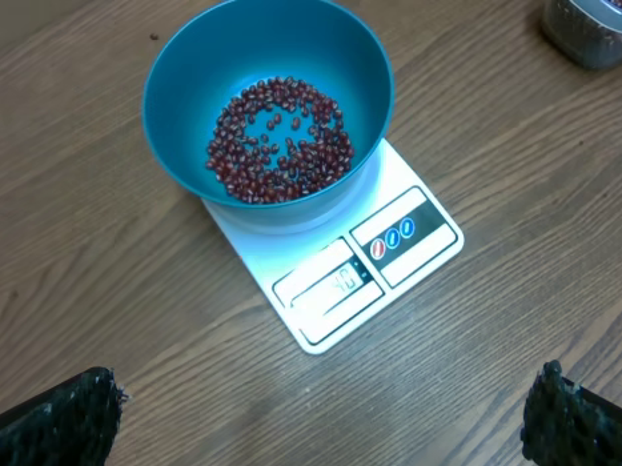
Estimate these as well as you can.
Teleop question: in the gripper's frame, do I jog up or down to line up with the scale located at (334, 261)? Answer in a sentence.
For pointing at the scale located at (334, 261), the required vertical shift in the gripper's frame is down.
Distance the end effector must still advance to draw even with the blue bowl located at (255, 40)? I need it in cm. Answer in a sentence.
Only counting the approach direction, the blue bowl located at (255, 40) is forward of the fingertip plane by 30.0 cm.
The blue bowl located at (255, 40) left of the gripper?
yes
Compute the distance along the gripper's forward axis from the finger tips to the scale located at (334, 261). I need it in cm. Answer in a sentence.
In the pointing direction, the distance still to close between the jaws and the scale located at (334, 261) is 22.0 cm.
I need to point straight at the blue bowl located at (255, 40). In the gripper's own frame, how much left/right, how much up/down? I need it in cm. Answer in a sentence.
The sideways and vertical offset from the gripper's axis to the blue bowl located at (255, 40) is 5.8 cm left and 6.5 cm up.
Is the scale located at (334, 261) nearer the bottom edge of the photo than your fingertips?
No.
